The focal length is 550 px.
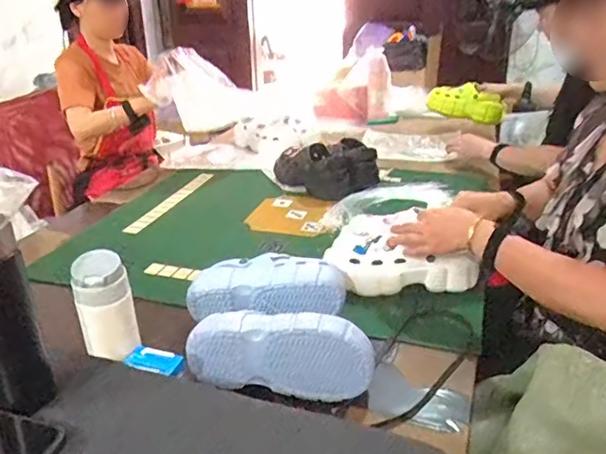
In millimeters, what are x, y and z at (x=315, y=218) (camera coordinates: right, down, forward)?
(30, -21, 1316)

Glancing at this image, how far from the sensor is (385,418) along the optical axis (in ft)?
2.361

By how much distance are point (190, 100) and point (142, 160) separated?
0.331 m

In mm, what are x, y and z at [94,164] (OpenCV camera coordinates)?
(-671, -202, 1779)

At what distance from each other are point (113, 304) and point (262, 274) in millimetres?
270

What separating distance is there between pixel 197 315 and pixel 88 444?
1.190ft

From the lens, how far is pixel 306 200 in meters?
1.413

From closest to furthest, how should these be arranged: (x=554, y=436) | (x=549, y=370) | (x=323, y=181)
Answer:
1. (x=554, y=436)
2. (x=549, y=370)
3. (x=323, y=181)

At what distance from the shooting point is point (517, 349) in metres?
1.070

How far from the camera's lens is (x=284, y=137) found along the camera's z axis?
1.811 metres

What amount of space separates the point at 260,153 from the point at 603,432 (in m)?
1.376

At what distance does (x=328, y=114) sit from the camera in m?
2.337

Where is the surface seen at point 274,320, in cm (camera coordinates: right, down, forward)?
(-3.8, 12.5, 73.4)

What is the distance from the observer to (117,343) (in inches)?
26.49

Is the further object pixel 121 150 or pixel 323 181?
pixel 121 150

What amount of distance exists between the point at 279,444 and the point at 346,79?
6.980ft

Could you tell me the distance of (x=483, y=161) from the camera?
1675 mm

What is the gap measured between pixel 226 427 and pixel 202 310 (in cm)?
35.1

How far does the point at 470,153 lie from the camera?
1685 mm

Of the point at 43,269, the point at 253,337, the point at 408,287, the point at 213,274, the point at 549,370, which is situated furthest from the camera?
the point at 43,269

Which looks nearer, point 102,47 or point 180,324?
point 180,324

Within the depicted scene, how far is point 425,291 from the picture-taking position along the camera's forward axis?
961mm

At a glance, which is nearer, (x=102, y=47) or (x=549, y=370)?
(x=549, y=370)
